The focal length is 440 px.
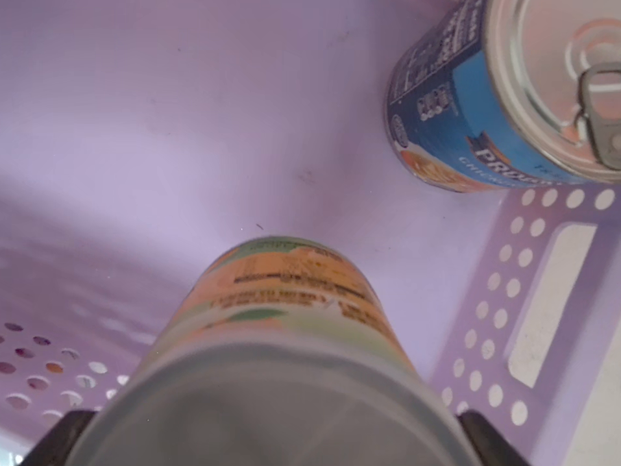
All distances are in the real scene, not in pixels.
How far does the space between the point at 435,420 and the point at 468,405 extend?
15.4 cm

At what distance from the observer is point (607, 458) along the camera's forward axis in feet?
0.92

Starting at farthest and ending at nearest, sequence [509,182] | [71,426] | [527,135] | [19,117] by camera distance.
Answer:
1. [19,117]
2. [509,182]
3. [527,135]
4. [71,426]

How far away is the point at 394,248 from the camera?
250mm

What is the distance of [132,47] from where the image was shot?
0.733 ft

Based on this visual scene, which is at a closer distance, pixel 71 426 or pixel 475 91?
pixel 71 426

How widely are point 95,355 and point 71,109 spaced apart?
121 millimetres

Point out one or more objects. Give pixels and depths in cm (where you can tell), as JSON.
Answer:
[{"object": "blue can", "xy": [475, 91], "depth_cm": 14.8}, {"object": "peach can", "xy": [287, 315]}]

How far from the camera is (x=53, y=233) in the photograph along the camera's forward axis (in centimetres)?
22.4

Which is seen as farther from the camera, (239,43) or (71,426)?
(239,43)

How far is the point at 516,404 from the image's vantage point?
0.20 meters

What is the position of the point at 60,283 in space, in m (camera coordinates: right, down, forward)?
(-0.133, 0.024, 0.226)

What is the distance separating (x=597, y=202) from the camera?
190mm

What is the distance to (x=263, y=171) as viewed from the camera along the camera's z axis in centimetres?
23.7

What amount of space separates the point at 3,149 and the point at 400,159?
21.4 cm

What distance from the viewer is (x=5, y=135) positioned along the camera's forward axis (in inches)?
8.55

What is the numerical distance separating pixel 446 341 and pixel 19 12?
288mm

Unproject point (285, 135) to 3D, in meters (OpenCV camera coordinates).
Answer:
(-0.015, -0.051, 0.238)
